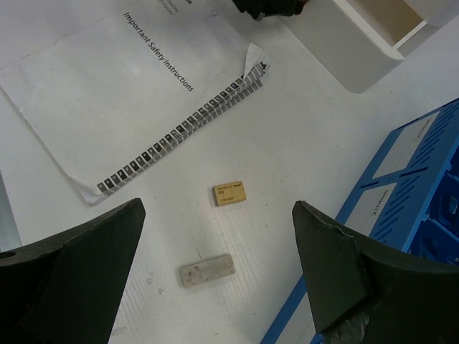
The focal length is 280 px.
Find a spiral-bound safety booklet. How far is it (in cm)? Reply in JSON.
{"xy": [107, 93], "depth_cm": 31.4}
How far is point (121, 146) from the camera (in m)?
0.30
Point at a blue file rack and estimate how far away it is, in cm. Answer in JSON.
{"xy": [416, 208], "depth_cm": 21.8}
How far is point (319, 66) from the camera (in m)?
0.38
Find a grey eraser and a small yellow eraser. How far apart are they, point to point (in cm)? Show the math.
Grey eraser: at (207, 270), depth ~ 28.7 cm
Small yellow eraser: at (230, 193), depth ~ 30.7 cm
Offset in the image plane ~ 8.1 cm
Depth offset = 30.7 - 28.7 = 2.0 cm
Distance = sqrt(offset in the image plane**2 + depth offset**2) = sqrt(8.1**2 + 2.0**2) = 8.3 cm
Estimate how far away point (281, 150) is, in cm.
34.3
